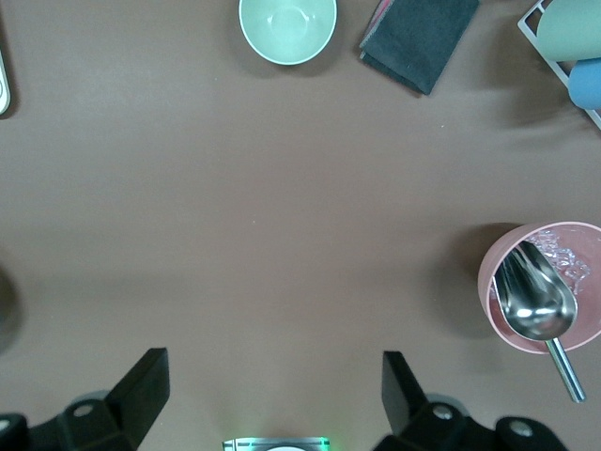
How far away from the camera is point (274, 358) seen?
623 millimetres

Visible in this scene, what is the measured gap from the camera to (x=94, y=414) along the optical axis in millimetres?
104

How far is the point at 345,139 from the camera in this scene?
1.756 feet

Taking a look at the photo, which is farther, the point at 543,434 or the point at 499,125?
the point at 499,125

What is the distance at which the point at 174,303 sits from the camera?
59.5cm

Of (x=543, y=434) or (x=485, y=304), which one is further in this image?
(x=485, y=304)

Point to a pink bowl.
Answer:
(587, 315)

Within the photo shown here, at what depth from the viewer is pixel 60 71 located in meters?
0.51

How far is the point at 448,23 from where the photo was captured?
480 mm

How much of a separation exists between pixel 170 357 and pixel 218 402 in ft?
0.39

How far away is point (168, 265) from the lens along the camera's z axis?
57.9cm

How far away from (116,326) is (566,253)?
72.1 cm

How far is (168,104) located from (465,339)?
0.61 m

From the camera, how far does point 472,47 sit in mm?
506

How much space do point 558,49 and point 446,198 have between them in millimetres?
233

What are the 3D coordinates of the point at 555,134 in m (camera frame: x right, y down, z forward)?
(0.377, -0.137, 0.537)

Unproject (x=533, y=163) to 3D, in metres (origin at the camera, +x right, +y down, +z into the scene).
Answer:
(0.350, -0.097, 0.547)

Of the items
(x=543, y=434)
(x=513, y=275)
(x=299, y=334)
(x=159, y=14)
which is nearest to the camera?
(x=543, y=434)
